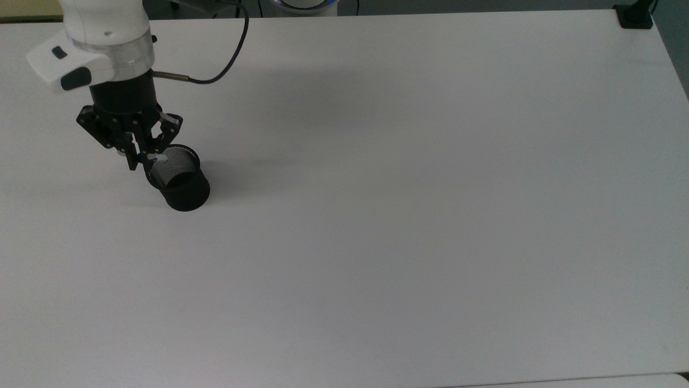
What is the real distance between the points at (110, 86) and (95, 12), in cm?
9.5
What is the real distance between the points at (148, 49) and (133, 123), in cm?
11.1
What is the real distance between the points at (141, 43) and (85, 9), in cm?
6.7
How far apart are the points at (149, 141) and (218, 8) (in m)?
0.222
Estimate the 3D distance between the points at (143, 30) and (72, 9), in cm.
7.2
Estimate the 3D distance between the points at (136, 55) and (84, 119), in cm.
14.8
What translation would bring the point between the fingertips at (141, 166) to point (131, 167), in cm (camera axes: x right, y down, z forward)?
-0.8, 0.2, -1.4
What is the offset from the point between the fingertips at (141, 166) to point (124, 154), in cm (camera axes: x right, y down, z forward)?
-1.2, -1.5, -2.8
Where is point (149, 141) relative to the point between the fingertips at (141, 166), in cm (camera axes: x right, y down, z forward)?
2.6, -3.4, -3.3
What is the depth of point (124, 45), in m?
0.516
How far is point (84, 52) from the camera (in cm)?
50.9
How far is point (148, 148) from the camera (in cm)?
66.1
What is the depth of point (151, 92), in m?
0.598
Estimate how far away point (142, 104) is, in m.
0.590
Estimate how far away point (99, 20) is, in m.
0.489
